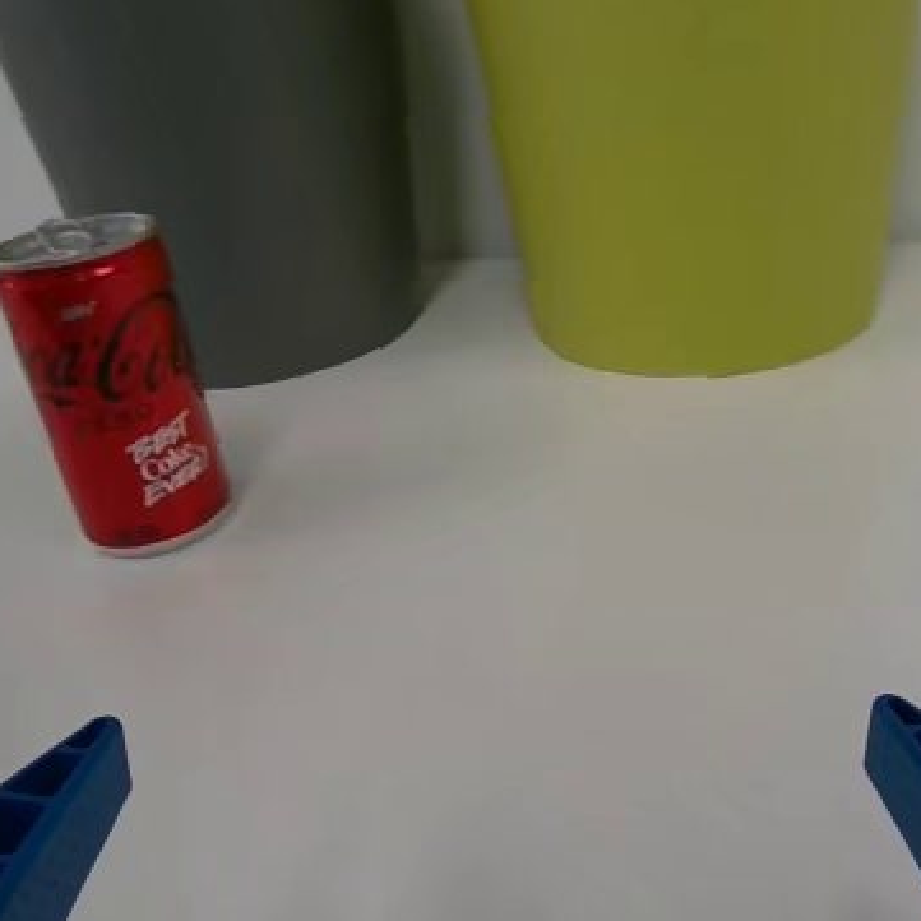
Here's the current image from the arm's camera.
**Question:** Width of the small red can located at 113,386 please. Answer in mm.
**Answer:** 49 mm

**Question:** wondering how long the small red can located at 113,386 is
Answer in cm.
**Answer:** 11.1 cm

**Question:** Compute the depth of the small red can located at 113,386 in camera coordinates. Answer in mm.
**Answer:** 308 mm

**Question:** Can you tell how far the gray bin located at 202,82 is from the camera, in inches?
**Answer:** 15.5 in

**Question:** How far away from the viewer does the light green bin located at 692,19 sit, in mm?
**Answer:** 339 mm

